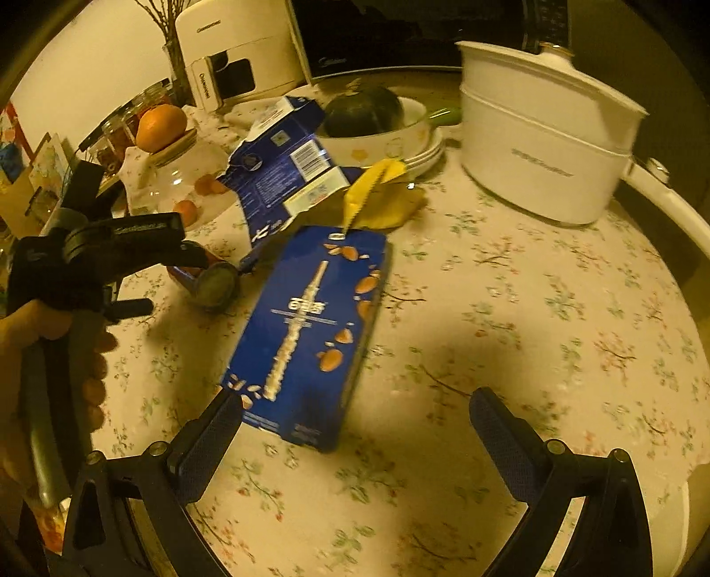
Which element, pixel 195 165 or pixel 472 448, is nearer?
pixel 472 448

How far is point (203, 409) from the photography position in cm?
19.0

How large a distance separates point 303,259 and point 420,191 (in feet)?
0.436

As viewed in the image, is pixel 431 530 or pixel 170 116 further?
pixel 170 116

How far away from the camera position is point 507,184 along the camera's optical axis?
0.773ft

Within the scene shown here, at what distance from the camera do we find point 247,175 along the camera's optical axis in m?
0.272

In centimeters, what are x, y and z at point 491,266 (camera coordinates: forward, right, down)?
(22.2, 12.0, -4.1)

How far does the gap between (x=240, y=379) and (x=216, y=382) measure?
0.046 meters

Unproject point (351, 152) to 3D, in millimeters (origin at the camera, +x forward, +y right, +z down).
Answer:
(251, -6, -168)

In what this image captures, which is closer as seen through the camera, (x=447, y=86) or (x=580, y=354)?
(x=580, y=354)

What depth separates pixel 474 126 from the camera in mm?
225

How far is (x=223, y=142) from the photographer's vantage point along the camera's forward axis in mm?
377

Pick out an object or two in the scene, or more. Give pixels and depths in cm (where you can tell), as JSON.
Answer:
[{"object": "white appliance", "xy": [235, 53]}, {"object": "blue snack box", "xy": [311, 329], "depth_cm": 18.8}, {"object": "yellow wrapper", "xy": [377, 195], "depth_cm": 21.7}, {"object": "dark squash", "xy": [364, 116], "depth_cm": 24.0}, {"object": "white pot", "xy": [546, 147], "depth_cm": 16.9}]

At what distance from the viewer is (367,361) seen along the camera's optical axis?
19.6 cm

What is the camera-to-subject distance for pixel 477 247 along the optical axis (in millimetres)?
235

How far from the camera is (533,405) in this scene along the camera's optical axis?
0.510ft

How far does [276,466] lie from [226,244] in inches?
9.74

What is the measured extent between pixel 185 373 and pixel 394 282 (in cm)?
20.6
